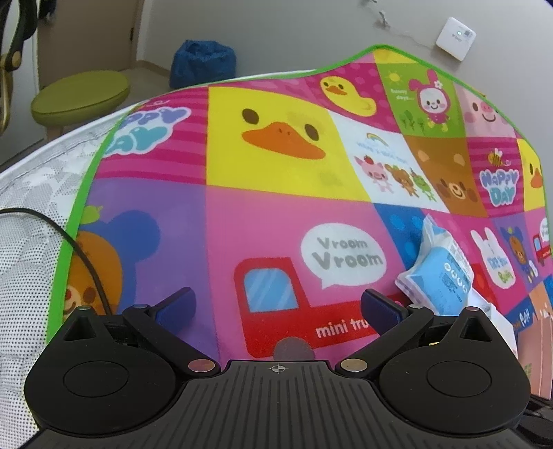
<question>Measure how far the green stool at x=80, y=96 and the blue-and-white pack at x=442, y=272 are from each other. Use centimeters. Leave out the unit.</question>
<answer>100.3</answer>
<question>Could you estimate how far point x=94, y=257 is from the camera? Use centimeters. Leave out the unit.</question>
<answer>14.6</answer>
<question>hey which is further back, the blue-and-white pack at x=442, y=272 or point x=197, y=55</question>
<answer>point x=197, y=55</answer>
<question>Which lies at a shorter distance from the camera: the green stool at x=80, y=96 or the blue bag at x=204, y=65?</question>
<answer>green stool</answer>
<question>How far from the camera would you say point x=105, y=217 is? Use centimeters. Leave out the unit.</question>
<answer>16.5</answer>
